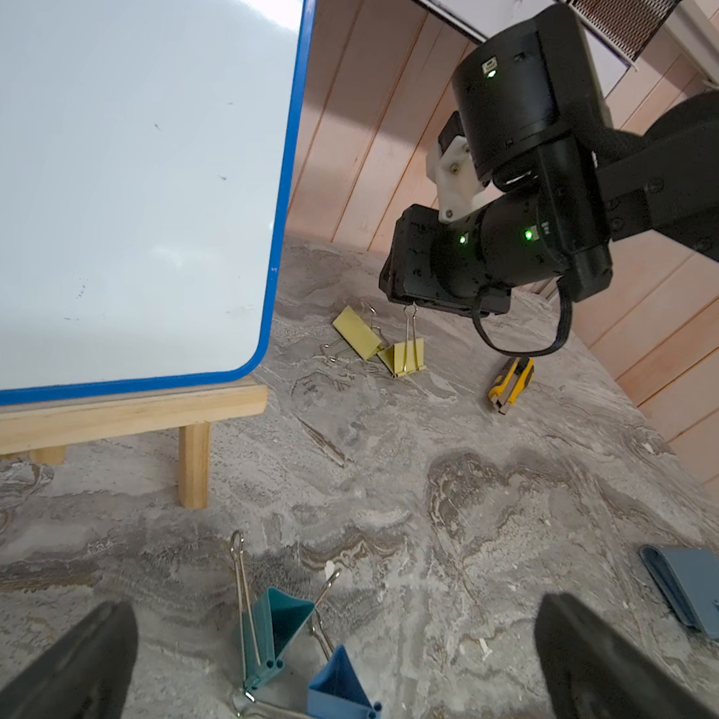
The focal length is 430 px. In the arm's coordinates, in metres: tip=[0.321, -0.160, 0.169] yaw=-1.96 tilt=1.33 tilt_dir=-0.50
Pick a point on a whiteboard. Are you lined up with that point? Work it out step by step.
Whiteboard: pixel (14, 153)
Where the gripper would land if lowered vertically: below the picture
Error right in the picture: about -0.118 m
Error up in the picture: about 0.108 m
Picture right, in the arm's axes = (cos(yaw), sin(yaw)) = (cos(-1.96), sin(-1.96)) = (-0.379, -0.925)
Picture up, in the arm's axes = (-sin(yaw), cos(yaw)) = (0.925, -0.379)
Move = error right * picture right + error up * picture up = -0.118 * (-0.379, -0.925) + 0.108 * (0.925, -0.379) = (0.145, 0.068) m
Goal = tip + move = (0.321, -0.160) + (0.145, 0.068) = (0.466, -0.092) m
Distance to move = sqrt(0.145^2 + 0.068^2) = 0.160 m
Lined up (within 0.02 m)? 0.160 >= 0.02, so no
